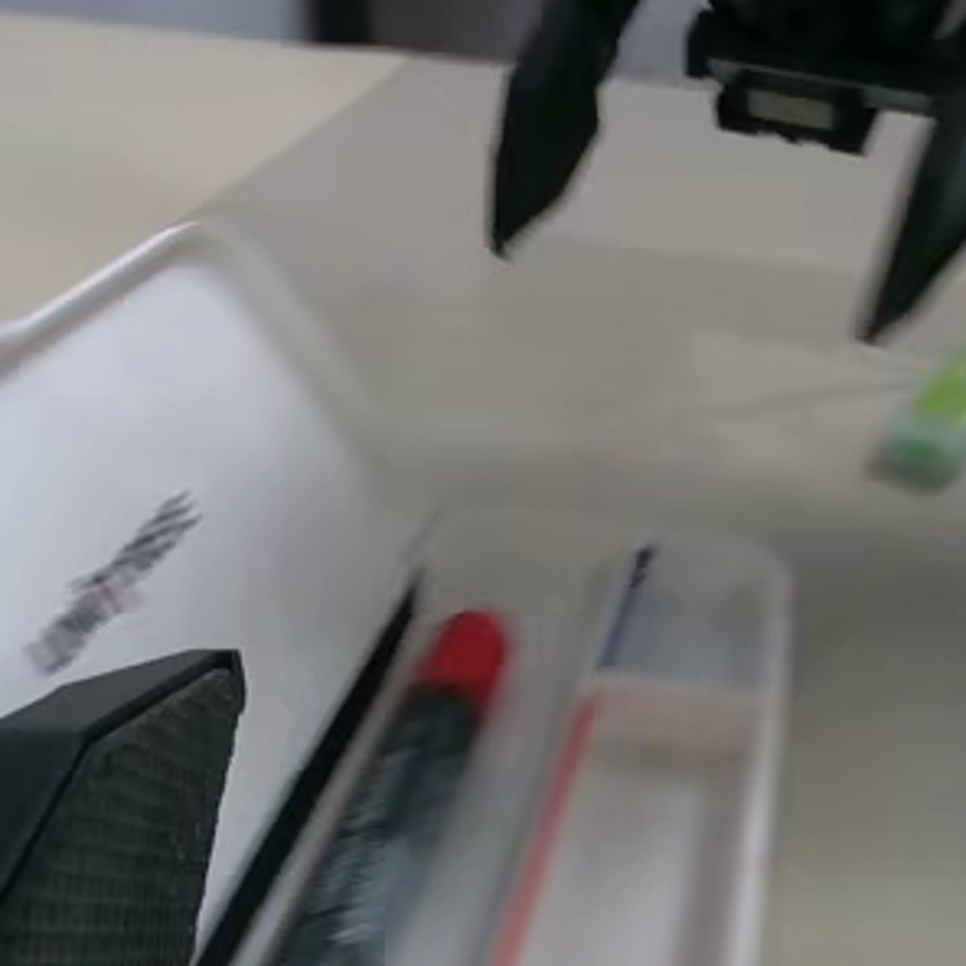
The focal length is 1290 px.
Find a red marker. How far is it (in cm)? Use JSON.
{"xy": [367, 859], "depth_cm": 21.9}
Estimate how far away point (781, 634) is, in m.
0.29
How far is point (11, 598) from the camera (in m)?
0.20
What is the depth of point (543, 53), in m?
0.27
